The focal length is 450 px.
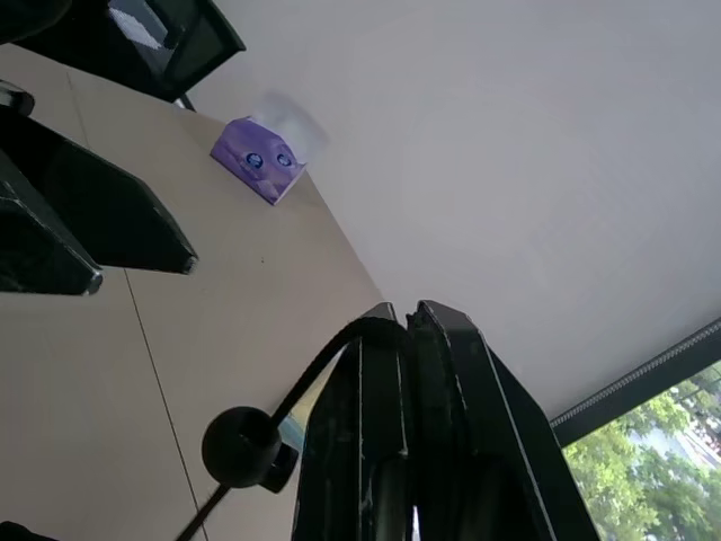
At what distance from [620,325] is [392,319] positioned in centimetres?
82.0

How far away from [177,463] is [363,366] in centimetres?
31.9

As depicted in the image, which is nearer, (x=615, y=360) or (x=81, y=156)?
(x=81, y=156)

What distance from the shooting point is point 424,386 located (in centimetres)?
7.1

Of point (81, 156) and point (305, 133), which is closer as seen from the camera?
point (81, 156)

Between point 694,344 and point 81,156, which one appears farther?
point 694,344

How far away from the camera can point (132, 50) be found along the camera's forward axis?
0.896 metres

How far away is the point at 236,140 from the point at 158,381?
37.0 centimetres

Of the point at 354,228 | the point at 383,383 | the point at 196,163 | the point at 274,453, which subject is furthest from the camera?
the point at 354,228

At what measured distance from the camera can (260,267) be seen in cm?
55.3

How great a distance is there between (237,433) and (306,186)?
0.718m

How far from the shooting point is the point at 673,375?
0.743m

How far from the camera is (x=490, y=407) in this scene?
0.063 meters

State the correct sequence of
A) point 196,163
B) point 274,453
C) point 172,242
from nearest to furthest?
point 274,453
point 172,242
point 196,163

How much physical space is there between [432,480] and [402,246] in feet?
2.640

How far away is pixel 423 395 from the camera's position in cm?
6.9

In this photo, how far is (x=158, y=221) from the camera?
5.73 inches

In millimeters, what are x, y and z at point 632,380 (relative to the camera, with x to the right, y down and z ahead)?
(486, 192, 771)

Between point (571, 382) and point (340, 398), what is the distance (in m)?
0.859

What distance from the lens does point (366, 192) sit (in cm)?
87.9

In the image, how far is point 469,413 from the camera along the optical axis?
2.43 inches

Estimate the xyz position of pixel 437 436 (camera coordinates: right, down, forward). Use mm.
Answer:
(12, 24, 64)

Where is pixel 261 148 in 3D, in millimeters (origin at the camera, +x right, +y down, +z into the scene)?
(-131, -171, 618)
